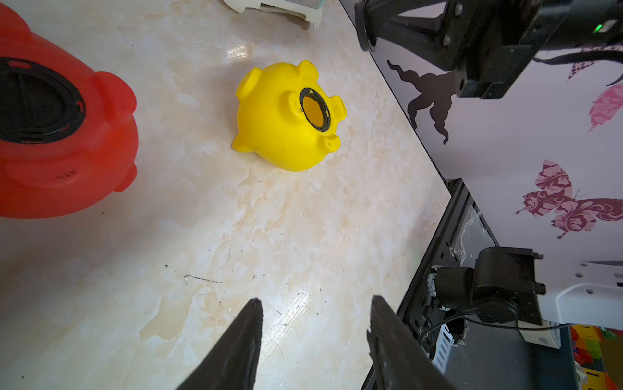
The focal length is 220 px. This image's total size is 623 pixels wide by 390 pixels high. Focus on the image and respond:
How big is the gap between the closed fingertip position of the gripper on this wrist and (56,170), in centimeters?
14.7

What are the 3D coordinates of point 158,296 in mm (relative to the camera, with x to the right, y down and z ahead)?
(-139, 91, 193)

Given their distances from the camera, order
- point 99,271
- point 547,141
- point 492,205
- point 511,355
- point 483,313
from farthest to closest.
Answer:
point 492,205, point 511,355, point 547,141, point 483,313, point 99,271

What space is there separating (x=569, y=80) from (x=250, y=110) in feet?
1.915

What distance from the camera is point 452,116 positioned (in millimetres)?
551

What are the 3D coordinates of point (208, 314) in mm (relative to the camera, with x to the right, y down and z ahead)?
(-103, 114, 210)

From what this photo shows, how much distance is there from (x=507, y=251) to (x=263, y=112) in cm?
37.7

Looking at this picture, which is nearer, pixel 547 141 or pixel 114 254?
pixel 114 254

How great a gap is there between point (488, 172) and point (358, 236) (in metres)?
0.447

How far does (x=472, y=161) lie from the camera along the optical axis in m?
0.569

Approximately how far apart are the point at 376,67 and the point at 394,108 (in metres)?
0.102

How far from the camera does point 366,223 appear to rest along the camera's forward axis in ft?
1.192

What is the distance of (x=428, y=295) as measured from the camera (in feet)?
1.240

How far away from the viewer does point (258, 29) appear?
1.131 feet

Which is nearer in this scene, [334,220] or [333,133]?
[333,133]

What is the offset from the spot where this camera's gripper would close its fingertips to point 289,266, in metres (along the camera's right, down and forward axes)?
(-0.031, 0.041, 0.174)

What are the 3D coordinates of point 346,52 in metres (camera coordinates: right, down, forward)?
(0.068, -0.270, 0.467)

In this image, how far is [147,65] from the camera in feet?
0.787

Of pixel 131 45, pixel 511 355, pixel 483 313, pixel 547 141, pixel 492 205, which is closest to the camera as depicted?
pixel 131 45

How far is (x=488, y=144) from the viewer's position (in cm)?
53.0

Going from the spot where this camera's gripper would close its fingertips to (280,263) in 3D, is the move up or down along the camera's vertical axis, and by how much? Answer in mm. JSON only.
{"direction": "down", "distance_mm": 35}

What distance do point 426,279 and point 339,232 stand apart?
198 mm

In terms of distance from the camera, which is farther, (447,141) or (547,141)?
(447,141)

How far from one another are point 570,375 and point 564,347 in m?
0.054

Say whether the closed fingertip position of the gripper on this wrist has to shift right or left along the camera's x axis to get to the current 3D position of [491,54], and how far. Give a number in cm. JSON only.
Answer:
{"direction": "right", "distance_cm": 11.1}

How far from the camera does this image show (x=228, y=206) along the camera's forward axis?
247mm

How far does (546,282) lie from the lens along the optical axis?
283 millimetres
